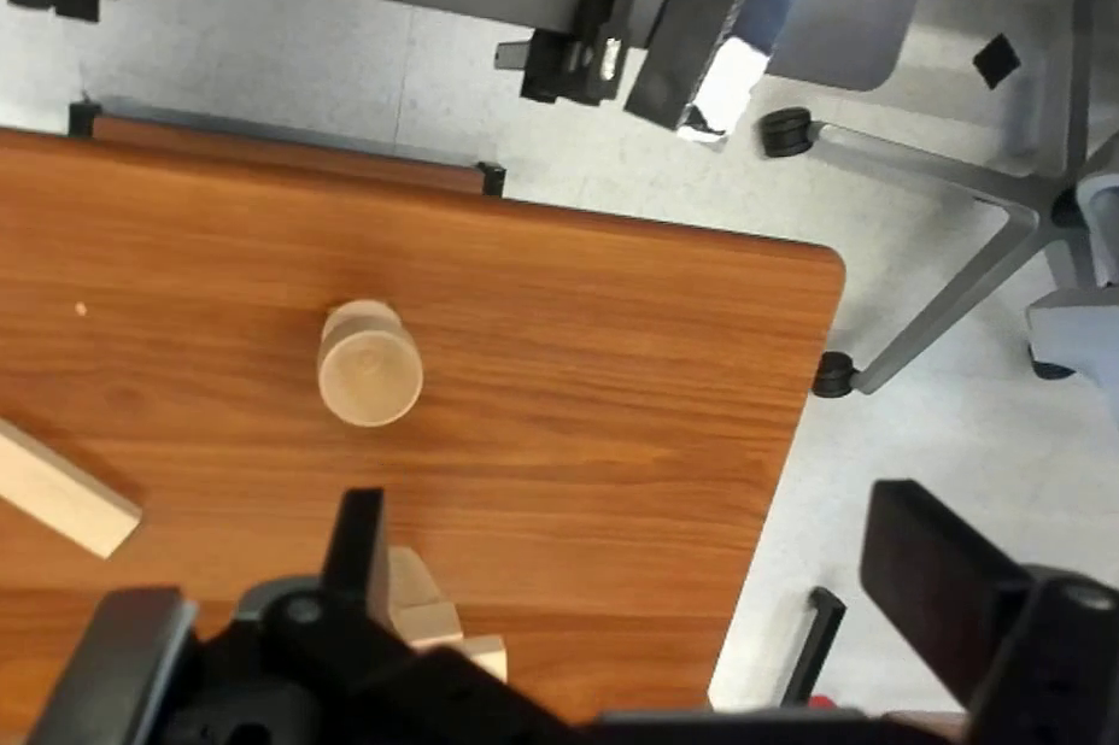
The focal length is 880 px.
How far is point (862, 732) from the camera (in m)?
0.095
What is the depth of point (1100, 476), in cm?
165.7
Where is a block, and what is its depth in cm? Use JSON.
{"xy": [5, 461], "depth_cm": 44.0}
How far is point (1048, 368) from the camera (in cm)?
150.2
